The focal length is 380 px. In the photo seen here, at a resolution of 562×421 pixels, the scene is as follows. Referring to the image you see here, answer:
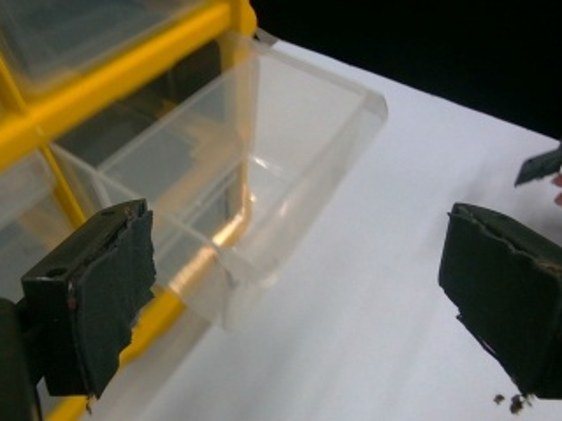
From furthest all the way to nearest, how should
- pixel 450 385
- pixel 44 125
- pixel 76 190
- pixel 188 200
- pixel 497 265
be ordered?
pixel 450 385
pixel 188 200
pixel 76 190
pixel 44 125
pixel 497 265

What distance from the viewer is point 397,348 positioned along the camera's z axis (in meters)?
0.31

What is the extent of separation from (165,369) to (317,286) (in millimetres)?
141

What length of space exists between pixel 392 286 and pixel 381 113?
0.668 ft

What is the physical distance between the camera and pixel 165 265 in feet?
0.55

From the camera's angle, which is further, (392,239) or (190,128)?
(392,239)

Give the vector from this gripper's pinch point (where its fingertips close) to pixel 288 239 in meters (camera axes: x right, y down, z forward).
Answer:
(-0.001, 0.003, 0.027)

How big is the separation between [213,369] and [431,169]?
0.32 meters

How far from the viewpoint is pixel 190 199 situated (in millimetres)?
228

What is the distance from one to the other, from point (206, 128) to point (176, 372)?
190 millimetres

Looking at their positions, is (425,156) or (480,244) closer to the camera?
(480,244)

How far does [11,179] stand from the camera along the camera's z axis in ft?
0.45

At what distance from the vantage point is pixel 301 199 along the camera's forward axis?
147 millimetres

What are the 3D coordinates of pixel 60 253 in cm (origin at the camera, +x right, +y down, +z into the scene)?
(-4.2, 0.8, 7.0)

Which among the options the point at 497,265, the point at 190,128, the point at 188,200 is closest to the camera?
the point at 497,265

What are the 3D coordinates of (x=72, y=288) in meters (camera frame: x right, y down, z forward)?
(-0.035, 0.013, 0.062)

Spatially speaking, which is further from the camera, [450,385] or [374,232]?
[374,232]

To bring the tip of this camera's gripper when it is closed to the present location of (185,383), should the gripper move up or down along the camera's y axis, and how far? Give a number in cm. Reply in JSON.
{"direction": "down", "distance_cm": 12.1}

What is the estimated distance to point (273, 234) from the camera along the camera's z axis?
0.14 m

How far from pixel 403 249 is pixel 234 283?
0.26m

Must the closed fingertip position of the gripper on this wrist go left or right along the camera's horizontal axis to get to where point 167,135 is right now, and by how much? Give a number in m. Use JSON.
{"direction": "left", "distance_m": 0.056}

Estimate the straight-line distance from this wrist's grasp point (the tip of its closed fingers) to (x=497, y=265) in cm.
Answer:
5.3

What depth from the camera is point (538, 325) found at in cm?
7.0

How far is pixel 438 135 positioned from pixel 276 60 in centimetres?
33.7

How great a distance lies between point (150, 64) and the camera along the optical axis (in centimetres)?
17.1

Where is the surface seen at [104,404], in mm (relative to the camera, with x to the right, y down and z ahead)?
(-127, 139, 265)

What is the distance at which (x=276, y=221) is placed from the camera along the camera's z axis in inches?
5.42
